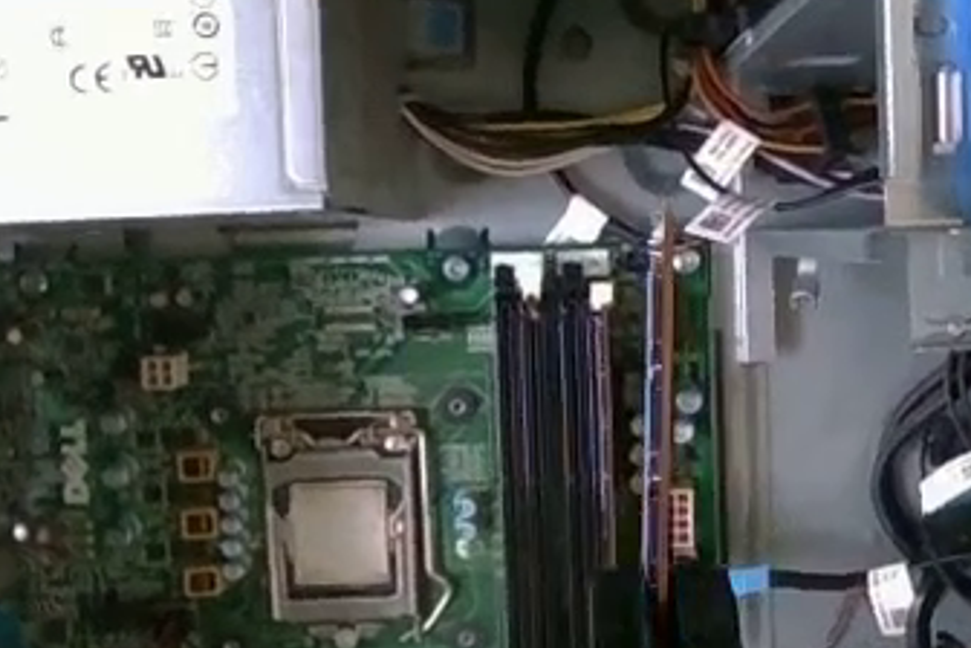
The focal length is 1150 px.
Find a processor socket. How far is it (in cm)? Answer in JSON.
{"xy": [348, 472], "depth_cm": 35.9}
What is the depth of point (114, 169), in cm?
21.5
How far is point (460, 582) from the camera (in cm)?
36.6
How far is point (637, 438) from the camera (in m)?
0.35
